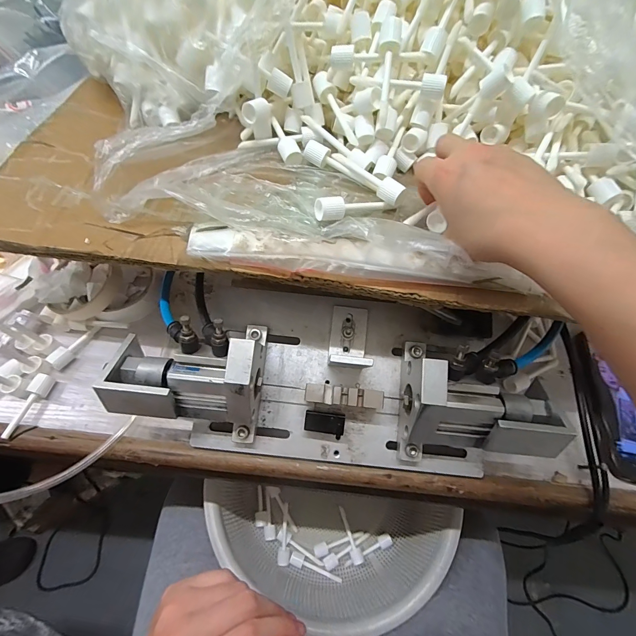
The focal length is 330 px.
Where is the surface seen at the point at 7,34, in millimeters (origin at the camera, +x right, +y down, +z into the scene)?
(-521, -474, 553)

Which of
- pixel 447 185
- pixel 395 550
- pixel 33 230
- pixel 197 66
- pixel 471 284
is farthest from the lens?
pixel 395 550

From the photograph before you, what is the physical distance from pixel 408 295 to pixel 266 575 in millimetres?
458

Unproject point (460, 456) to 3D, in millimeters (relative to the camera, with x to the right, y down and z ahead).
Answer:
(136, 133, 317)

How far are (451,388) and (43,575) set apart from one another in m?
1.15

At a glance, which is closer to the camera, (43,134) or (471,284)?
(471,284)

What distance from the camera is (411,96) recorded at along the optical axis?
0.31 meters

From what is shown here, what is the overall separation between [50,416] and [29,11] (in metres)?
0.71

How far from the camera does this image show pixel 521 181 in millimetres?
196

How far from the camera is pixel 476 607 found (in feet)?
1.34

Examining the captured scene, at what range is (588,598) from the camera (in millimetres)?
891

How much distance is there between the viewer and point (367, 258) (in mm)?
253

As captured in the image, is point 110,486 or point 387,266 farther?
point 110,486

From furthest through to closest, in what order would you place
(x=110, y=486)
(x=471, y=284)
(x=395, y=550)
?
(x=110, y=486) → (x=395, y=550) → (x=471, y=284)

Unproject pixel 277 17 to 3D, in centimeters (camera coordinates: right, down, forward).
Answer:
(-3.4, -25.3, 27.8)

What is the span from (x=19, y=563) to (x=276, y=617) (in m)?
1.05

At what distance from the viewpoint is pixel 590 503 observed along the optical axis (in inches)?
12.28

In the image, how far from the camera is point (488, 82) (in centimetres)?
27.5

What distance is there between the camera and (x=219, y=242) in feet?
0.85

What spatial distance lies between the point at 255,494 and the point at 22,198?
1.632 feet

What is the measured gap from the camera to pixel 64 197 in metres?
0.30

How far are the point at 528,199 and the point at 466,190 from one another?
0.04 metres

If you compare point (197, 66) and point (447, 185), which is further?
point (197, 66)
